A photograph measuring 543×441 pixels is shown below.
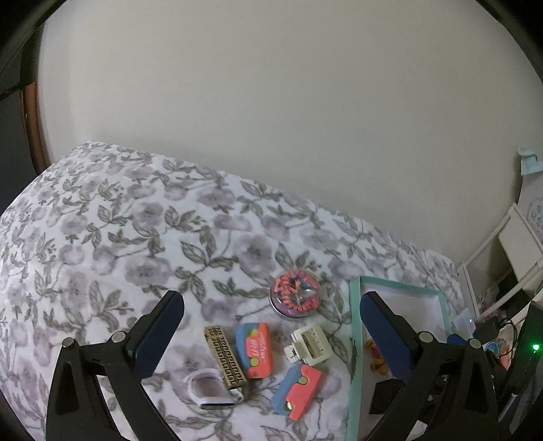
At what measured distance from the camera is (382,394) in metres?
0.19

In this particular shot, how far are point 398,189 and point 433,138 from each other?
0.492 ft

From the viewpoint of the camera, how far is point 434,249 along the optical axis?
0.46 metres

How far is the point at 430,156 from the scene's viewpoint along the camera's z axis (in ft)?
1.09

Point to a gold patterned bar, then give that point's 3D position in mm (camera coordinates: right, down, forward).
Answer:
(226, 356), at (-49, 136, 197)

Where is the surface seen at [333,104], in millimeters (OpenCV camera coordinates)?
(122, -250, 335)

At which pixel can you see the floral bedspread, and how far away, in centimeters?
(102,237), 27.5 centimeters

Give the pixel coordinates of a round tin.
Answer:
(294,297)

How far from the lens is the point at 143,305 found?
0.755ft

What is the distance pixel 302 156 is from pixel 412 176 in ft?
0.83

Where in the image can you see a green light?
(535, 347)

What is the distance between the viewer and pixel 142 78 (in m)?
0.35

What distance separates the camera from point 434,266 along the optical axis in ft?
1.37

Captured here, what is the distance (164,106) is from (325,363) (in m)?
0.61

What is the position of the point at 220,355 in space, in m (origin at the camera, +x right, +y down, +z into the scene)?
(-0.055, 0.135, 0.198)

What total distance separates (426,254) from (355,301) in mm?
322

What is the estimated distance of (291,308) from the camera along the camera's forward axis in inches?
10.20

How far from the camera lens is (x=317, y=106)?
34.6 cm

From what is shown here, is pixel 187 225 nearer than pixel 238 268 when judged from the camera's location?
No

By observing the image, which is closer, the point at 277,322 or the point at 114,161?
the point at 277,322

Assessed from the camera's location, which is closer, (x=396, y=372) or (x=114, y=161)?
(x=396, y=372)
